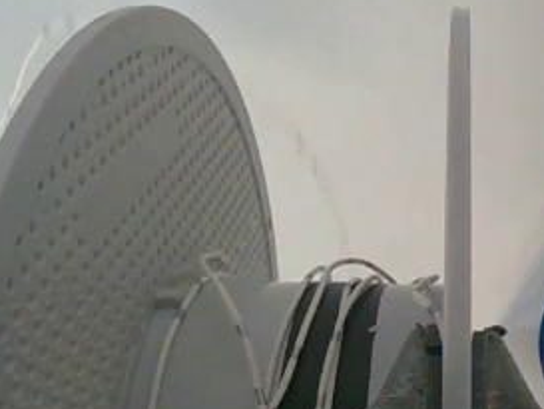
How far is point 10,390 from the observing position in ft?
0.416

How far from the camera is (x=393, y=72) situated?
506mm

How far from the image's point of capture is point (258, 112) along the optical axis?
21.84 inches

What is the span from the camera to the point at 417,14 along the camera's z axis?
0.504m

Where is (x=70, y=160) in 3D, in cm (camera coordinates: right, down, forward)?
(-2.9, -0.6, 13.9)

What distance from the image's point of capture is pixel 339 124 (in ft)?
1.705

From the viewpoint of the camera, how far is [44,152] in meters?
0.133

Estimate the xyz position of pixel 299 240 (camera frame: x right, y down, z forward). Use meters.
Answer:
(0.019, 0.022, 0.521)

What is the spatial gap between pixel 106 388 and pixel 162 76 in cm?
5.6

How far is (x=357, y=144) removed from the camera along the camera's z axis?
0.510m

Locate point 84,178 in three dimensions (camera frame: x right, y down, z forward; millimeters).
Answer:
(-28, -4, 142)

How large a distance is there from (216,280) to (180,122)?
33 mm

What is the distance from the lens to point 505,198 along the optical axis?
0.452 m

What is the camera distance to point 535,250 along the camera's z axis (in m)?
0.437
